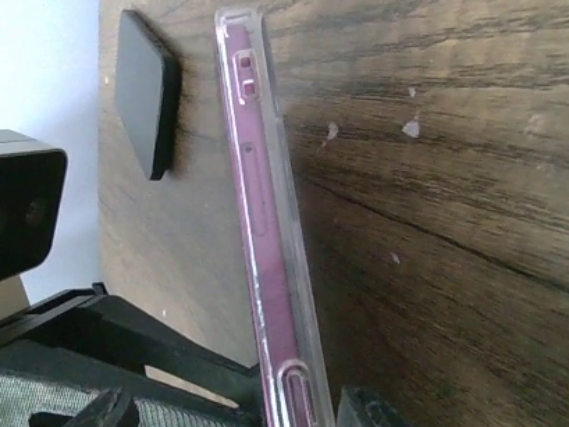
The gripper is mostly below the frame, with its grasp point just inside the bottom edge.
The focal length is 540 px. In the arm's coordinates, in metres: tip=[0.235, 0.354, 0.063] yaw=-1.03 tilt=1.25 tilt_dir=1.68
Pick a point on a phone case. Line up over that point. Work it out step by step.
Phone case: at (284, 320)
Where the gripper would land: (458, 391)
Gap right in the picture ≈ -0.008 m
Gap up in the picture ≈ 0.015 m
Picture right, in the arm's axes = (cos(yaw), sin(yaw)) = (cos(-1.03), sin(-1.03)) = (0.515, -0.857)
Picture up, in the arm's axes = (-sin(yaw), cos(yaw)) = (0.857, 0.515)
Move = gap right × picture right + gap up × picture up = -0.008 × (0.515, -0.857) + 0.015 × (0.857, 0.515) = (0.009, 0.015) m
Goal = tip + move = (0.235, 0.354) + (0.009, 0.015) = (0.244, 0.369) m
Distance to move = √(0.009² + 0.015²) = 0.017 m
Lined up before the move (within 0.02 m)? 0.017 < 0.02, so yes
